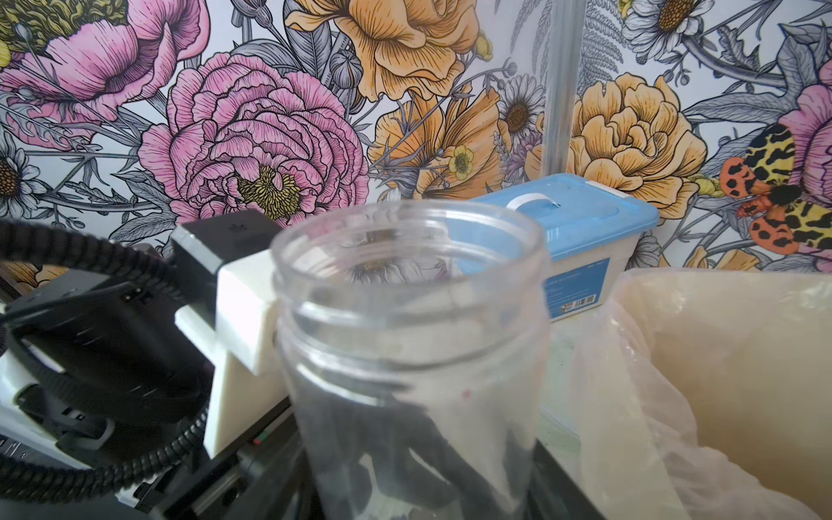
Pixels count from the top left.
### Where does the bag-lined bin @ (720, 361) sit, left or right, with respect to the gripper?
right

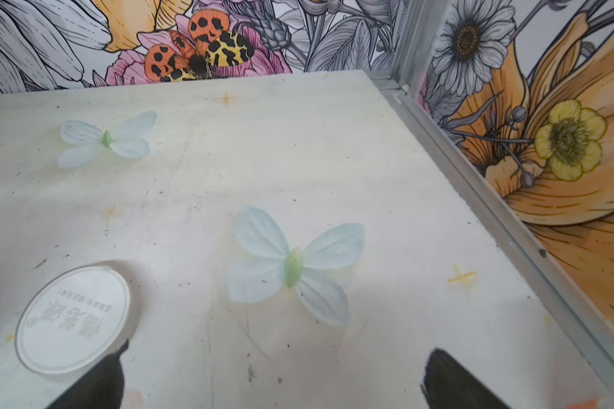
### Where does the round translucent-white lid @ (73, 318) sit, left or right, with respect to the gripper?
left

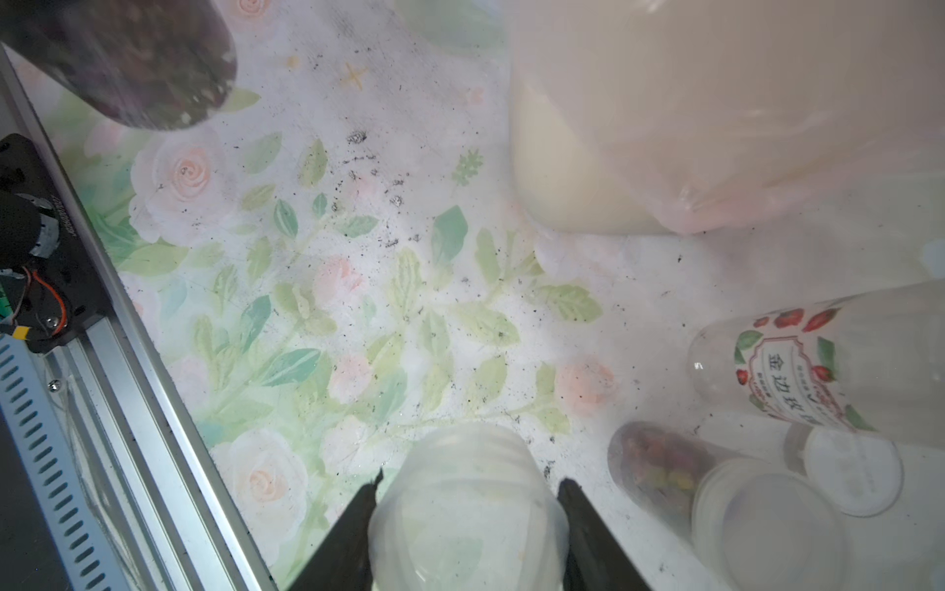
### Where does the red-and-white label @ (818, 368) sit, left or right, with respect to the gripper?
right

